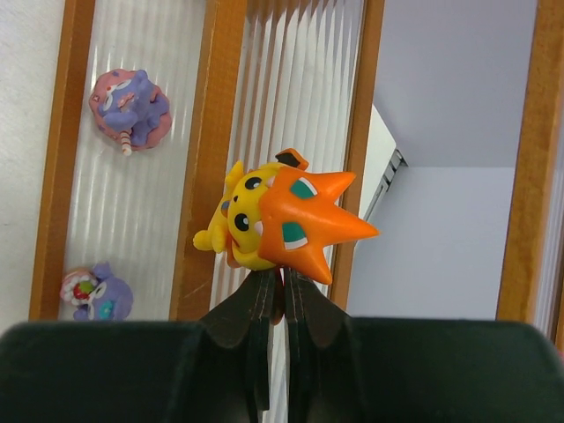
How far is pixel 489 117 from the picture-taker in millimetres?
476

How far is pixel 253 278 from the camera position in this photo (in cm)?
11.9

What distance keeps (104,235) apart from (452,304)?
0.437 m

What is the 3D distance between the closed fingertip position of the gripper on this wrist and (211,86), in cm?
9.1

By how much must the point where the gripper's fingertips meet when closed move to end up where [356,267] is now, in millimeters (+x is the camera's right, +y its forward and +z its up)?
(134, 449, -80)

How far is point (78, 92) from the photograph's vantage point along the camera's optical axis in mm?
256

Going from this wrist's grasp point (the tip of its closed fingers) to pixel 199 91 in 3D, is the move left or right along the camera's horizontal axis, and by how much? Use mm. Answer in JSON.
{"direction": "left", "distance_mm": 38}

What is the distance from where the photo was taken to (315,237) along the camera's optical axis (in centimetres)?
11.2

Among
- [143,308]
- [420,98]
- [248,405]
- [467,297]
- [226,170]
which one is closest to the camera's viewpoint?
[248,405]

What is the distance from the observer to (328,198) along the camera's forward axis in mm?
119

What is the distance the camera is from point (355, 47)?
0.840ft

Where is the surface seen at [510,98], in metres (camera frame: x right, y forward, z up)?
(0.293, 0.436, 0.143)

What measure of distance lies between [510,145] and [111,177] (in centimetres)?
52.3

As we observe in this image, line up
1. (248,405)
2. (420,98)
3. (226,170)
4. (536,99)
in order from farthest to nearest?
(420,98) > (226,170) > (536,99) > (248,405)

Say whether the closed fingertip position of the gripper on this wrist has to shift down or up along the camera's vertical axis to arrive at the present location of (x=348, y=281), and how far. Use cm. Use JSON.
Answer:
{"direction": "down", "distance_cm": 3.7}

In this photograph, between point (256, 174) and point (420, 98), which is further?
point (420, 98)

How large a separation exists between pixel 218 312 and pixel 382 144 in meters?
0.545

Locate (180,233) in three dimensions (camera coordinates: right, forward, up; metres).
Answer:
(-0.051, 0.178, -0.012)

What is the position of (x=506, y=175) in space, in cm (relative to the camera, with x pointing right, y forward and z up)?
(34.7, 52.8, 5.3)

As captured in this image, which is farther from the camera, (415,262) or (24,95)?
(415,262)

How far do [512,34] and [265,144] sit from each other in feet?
1.130

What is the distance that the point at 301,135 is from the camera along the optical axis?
22.7 cm

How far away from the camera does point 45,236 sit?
247 mm

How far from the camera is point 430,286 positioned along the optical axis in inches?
19.80

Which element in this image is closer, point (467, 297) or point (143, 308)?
point (143, 308)

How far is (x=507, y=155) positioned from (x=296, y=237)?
0.531 metres

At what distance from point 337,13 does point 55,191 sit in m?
0.238
